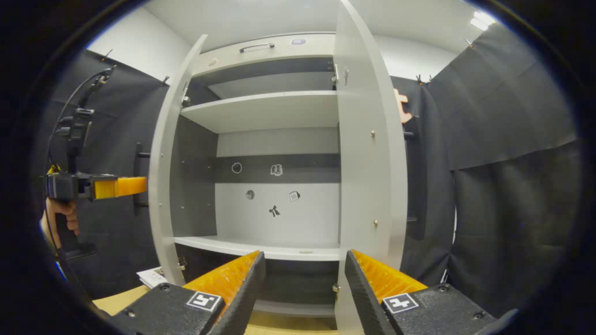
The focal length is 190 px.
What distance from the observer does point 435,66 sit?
910 millimetres

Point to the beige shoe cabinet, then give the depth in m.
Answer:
(275, 46), 0.465 m

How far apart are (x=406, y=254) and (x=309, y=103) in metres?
1.017

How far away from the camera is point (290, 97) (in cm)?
45.1

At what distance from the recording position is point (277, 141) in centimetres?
72.2

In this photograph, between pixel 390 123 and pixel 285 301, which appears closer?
pixel 390 123

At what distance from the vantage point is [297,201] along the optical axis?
70.0 cm

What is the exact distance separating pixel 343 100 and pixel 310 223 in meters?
0.530

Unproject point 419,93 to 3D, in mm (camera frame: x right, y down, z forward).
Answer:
(774, -566, 917)

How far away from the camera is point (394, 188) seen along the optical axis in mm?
132

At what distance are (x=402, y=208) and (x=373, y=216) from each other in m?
0.053

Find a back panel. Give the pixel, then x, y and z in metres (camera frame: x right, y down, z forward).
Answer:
(275, 200), at (-0.088, 0.148, 0.710)

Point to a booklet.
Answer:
(152,276)

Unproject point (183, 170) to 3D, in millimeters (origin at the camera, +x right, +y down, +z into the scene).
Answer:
(-379, 5, 528)

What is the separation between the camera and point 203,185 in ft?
2.117

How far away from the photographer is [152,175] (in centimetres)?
38.1

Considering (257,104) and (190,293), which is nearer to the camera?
(190,293)

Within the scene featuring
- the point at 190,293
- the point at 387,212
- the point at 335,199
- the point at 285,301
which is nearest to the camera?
the point at 190,293

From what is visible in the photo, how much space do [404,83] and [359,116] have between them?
1100mm

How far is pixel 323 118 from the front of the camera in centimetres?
59.7
